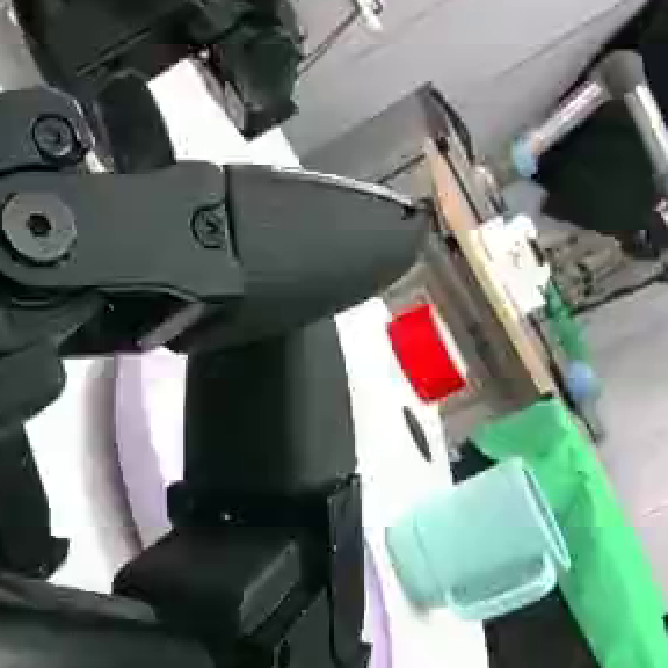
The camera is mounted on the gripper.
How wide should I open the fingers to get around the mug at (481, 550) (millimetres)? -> 99 mm.
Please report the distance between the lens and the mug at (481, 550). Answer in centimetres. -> 55.0 cm.
